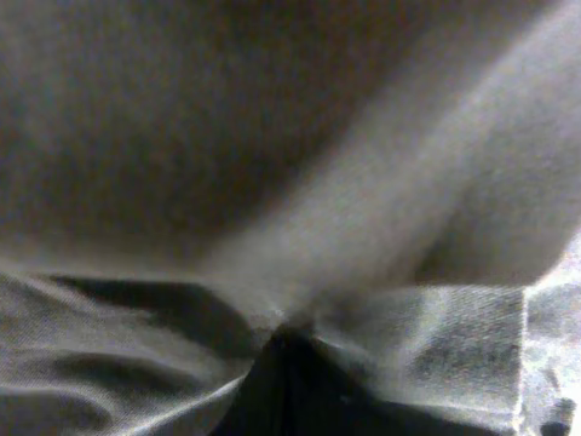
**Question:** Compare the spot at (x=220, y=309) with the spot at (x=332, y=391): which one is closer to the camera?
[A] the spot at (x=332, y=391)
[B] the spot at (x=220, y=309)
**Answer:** A

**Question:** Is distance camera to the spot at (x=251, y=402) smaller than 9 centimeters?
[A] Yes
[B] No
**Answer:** A

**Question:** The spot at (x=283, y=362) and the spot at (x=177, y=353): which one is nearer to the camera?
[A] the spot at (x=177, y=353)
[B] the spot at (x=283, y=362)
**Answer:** B

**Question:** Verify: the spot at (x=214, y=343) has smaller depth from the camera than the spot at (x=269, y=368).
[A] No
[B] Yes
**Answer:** A

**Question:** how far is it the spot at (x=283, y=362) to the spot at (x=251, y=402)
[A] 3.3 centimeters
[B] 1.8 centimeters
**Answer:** B

